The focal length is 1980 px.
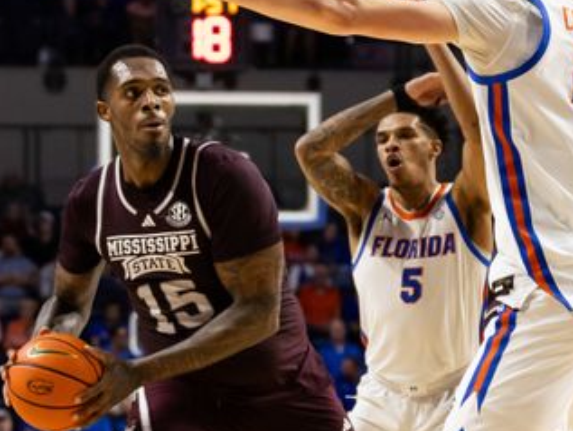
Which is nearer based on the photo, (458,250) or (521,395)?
(521,395)

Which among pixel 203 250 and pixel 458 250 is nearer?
pixel 203 250

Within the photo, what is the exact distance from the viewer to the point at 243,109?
2332cm

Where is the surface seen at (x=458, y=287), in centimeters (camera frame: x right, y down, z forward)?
(64, 27, 735)

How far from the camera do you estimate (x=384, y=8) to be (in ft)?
16.5

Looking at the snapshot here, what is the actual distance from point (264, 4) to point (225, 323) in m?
1.27

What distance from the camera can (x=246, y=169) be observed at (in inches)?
242

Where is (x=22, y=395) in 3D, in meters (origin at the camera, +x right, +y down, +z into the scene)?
(-0.75, 0.51, 5.68)

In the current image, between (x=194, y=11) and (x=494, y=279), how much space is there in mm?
10461

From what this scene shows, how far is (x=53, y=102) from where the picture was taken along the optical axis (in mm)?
24003

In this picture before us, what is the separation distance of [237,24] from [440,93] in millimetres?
9661

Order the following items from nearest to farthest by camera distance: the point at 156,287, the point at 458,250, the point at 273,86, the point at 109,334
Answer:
1. the point at 156,287
2. the point at 458,250
3. the point at 109,334
4. the point at 273,86

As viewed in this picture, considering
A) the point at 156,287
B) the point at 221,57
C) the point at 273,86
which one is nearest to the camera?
the point at 156,287

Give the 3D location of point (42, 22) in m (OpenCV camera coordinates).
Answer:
(-2.90, -2.29, 23.93)

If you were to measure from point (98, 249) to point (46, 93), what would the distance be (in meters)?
18.0

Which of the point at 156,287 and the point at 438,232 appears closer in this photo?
the point at 156,287

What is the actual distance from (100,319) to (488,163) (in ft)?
48.3

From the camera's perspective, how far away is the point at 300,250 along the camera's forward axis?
70.2 feet

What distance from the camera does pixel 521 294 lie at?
5.33 meters

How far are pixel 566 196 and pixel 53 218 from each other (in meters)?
17.0

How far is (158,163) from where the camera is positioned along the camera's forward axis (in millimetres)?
6117

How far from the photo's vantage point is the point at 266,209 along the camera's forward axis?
240 inches

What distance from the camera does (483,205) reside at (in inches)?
287
